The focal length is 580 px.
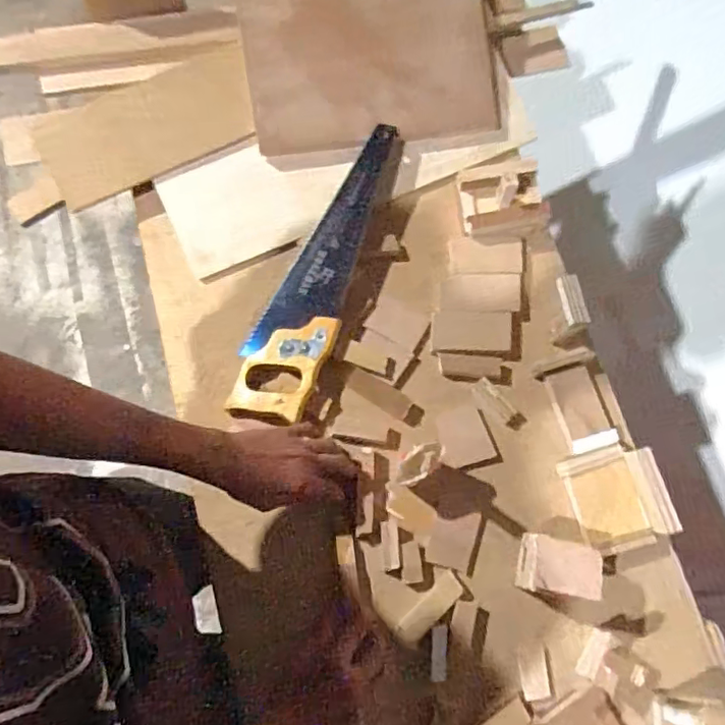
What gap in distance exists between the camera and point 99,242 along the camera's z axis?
1.496 m

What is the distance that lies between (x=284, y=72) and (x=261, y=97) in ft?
0.131

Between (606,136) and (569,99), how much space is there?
0.343 ft

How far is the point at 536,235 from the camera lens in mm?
747

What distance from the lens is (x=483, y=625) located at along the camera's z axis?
0.633 meters

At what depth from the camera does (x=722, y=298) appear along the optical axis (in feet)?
3.491

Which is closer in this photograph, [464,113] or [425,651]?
[425,651]

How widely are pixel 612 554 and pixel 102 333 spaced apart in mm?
1292

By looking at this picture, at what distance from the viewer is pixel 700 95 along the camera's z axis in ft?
3.451

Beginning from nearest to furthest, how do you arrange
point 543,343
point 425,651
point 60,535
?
point 60,535 < point 425,651 < point 543,343

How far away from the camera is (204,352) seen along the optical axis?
28.06 inches

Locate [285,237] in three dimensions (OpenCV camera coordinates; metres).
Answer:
(-0.097, -0.155, 0.739)

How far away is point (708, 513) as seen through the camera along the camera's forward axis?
1075 mm

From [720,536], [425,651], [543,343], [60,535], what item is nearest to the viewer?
[60,535]

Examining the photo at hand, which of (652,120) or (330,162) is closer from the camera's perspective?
(330,162)

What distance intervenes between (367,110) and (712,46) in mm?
696

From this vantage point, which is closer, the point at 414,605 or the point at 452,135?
the point at 414,605

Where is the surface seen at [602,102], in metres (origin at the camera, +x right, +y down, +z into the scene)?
(0.465, -0.503, 1.151)

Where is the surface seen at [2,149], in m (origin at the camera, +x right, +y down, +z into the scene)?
(-0.973, -0.573, 1.594)

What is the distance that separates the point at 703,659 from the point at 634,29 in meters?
1.059

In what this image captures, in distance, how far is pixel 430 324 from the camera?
72.0 centimetres

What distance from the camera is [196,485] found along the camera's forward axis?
0.665 metres

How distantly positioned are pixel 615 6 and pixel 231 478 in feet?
3.716
